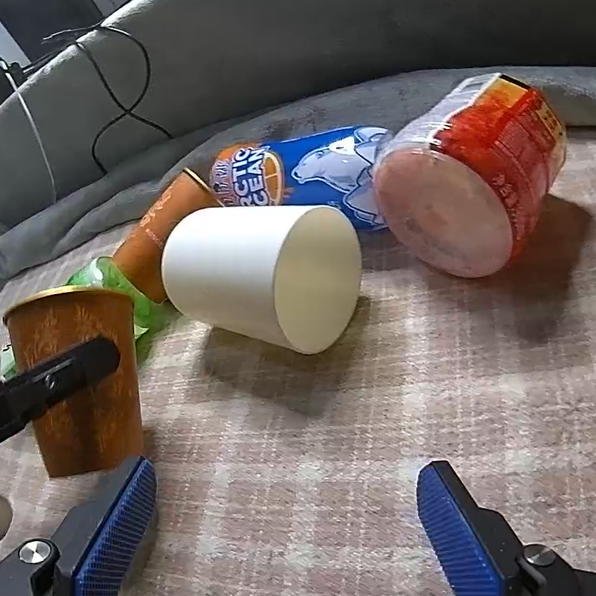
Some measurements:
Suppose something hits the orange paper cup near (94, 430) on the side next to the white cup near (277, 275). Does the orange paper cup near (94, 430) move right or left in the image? left
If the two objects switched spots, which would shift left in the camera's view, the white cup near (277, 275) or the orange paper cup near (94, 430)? the white cup
